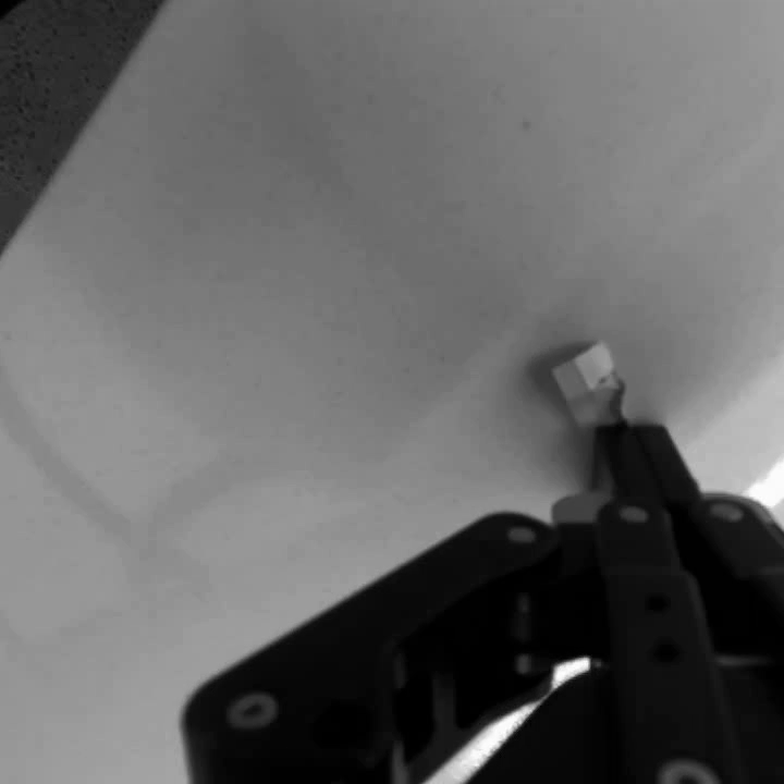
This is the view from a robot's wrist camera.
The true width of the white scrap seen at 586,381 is 1.2 cm.
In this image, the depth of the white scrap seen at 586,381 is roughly 16.2 cm.
